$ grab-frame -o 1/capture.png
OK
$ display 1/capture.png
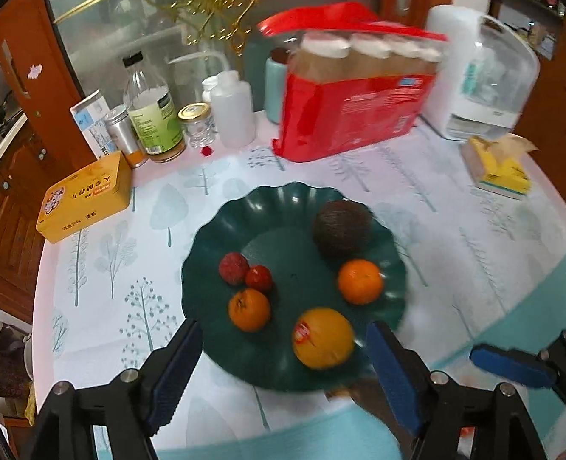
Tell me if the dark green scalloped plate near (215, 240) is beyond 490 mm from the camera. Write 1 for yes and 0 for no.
0

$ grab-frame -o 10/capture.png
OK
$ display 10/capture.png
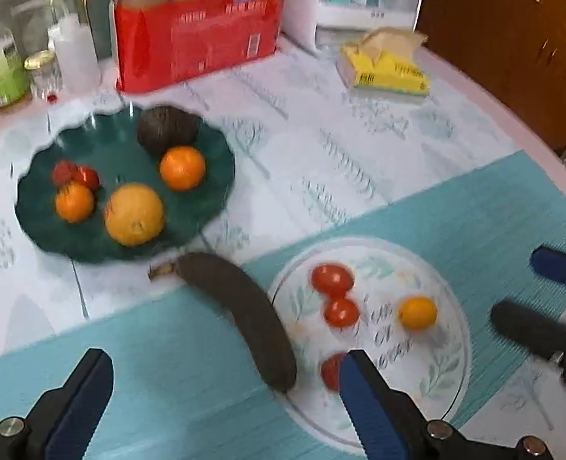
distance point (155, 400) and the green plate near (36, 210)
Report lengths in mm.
235 mm.

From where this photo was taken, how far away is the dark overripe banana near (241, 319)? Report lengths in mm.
266 mm.

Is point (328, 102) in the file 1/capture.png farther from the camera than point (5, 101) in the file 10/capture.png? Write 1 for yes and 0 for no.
0

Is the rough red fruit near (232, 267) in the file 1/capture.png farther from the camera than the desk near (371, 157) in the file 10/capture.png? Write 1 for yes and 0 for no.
0

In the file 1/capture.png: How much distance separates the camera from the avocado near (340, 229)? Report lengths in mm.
261 mm.

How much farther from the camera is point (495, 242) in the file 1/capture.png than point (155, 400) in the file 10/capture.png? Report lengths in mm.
71 mm.

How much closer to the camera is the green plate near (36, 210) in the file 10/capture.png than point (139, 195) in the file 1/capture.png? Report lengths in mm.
57 mm.

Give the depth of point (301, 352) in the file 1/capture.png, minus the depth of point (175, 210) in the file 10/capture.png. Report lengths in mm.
-147 mm.

